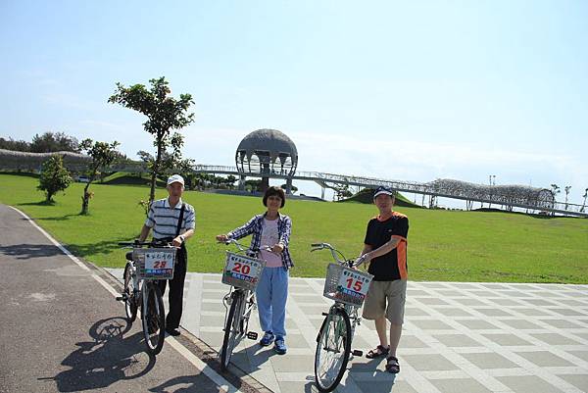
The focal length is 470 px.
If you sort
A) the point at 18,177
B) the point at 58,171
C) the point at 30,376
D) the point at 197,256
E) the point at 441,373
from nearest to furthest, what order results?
the point at 30,376, the point at 441,373, the point at 197,256, the point at 58,171, the point at 18,177

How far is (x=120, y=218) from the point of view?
2219 centimetres

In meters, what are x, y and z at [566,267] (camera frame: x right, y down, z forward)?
(9.44, 2.44, 16.09)

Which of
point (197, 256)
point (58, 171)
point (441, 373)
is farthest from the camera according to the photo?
point (58, 171)

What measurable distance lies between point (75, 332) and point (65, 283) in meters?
2.85

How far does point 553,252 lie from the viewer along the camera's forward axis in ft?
67.5

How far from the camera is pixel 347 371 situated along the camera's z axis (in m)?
5.42

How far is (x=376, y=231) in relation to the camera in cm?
564

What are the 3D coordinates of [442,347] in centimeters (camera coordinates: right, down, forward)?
(206, 210, 647)

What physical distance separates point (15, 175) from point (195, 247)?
48.8 m

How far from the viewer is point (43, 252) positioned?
11531mm

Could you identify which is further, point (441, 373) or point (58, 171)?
point (58, 171)

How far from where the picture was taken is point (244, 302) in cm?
529

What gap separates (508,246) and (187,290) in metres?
17.9

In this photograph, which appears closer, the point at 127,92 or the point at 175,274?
the point at 175,274

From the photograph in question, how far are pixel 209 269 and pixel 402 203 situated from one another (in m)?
58.7

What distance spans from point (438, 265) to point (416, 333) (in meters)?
7.86

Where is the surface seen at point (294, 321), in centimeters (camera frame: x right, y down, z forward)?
(1, 194, 720)

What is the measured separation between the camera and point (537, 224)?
40812 millimetres

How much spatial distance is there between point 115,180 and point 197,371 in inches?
2527

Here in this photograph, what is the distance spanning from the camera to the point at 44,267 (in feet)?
32.0

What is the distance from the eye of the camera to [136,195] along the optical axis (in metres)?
39.4

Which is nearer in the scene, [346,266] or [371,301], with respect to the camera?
[346,266]
